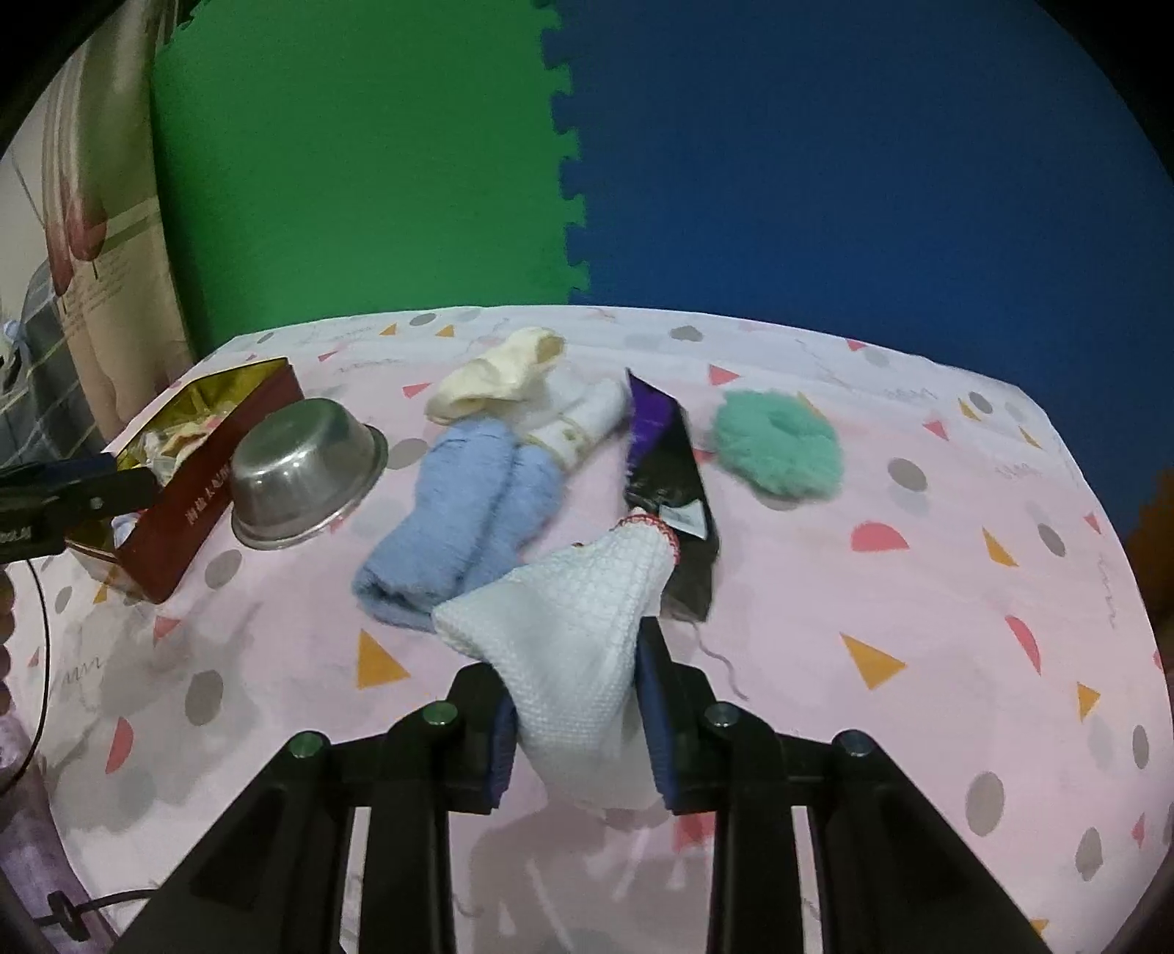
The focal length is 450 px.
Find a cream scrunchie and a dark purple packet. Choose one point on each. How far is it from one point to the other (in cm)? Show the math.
Cream scrunchie: at (500, 371), depth ~ 22.7 cm
Dark purple packet: at (665, 470), depth ~ 20.8 cm
Offset in the image plane ~ 9.8 cm
Depth offset = 22.7 - 20.8 = 1.9 cm
Total distance = sqrt(offset in the image plane**2 + depth offset**2) = sqrt(9.8**2 + 1.9**2) = 10.0 cm
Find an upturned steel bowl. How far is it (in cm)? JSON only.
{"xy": [301, 470], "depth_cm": 22.8}
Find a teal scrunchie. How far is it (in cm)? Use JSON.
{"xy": [778, 445], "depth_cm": 22.6}
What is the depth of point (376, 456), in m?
0.276
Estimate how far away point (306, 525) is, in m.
0.233
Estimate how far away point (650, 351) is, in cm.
35.4
